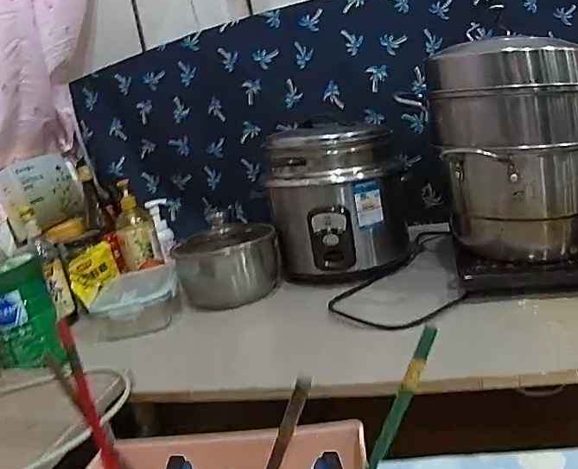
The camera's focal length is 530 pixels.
### Looking at this photo, what's the depth of pixel [555, 34]? A rough figure will do. Don't use digits.
ninety-five centimetres

### What's the depth of pixel [156, 7] in this frame? A rough figure will do. Don't use digits.
one hundred twenty-four centimetres

### Please report the distance between the lens and pixel [62, 149]. A rough figure will do. Don't use digits.
one hundred twenty-five centimetres

### At what distance from the camera does pixel [158, 293] appear? A rough figure will do. Don't use digits.
eighty-five centimetres

### Next: pixel [212, 104] or pixel [315, 444], which is closer to the camera?
pixel [315, 444]

### Pixel [449, 389] is how far from the camera? A rough figure will do. Don't use digits.
fifty-seven centimetres

